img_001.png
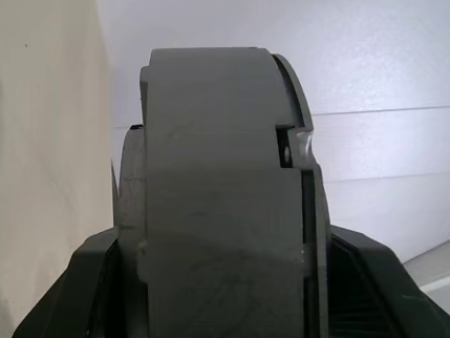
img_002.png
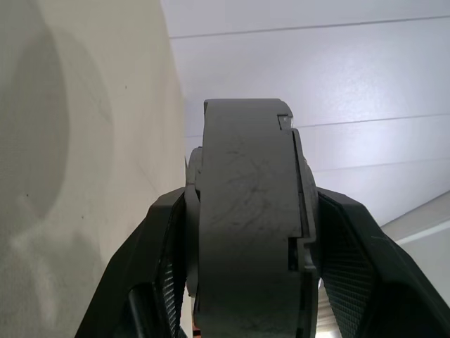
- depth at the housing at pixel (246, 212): 0.08 m
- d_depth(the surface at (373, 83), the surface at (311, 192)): 0.63 m
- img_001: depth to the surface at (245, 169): 0.08 m
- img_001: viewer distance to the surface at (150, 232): 0.07 m
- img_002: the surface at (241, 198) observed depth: 0.08 m
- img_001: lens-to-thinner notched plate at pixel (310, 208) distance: 0.08 m
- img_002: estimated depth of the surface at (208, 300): 0.07 m
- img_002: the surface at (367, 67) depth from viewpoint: 0.68 m
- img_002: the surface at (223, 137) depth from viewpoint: 0.09 m
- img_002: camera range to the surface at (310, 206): 0.08 m
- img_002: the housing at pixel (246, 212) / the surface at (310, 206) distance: 0.02 m
